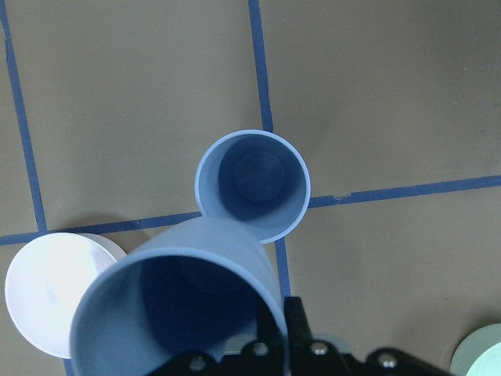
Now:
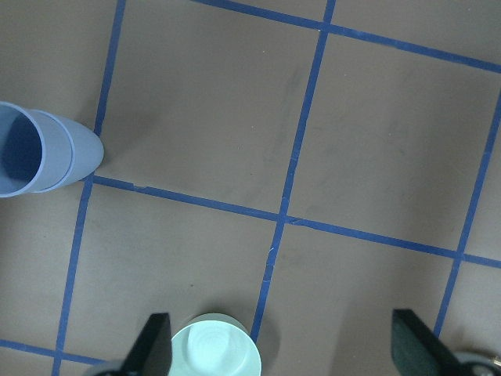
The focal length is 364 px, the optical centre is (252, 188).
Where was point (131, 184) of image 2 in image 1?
[329, 197]
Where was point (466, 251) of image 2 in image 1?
out of view
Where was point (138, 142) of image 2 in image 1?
[324, 142]
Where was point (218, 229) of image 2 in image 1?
[461, 218]
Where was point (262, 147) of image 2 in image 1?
[489, 91]
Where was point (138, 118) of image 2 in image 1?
[316, 111]
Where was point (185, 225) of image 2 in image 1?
[415, 227]
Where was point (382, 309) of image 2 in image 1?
out of view
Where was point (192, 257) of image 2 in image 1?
[436, 264]
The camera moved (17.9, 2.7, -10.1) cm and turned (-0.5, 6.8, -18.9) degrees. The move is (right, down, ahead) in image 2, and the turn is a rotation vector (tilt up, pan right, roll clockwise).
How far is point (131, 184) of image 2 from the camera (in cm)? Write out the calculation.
Match in image 1: (329, 197)
Lens distortion: small
With the camera's turn undone = (329, 197) rotated by (0.5, -6.8, 18.9) degrees = (279, 211)
Disparity in x = 279 - 131 = 148 px
Pixels from centre = 279 - 252 = 27 px
Depth = (focal length × move right - pixels from centre × move ahead) / disparity = (364 × 17.9 - 27 × (-10.1)) / 148 = (6515.6 - (-272.7)) / 148 = 6788.3 / 148 = 45.9 cm
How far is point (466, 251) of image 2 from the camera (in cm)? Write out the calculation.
Match in image 1: out of view, so can't triangulate
Depth by eye ≈ 47.3 cm
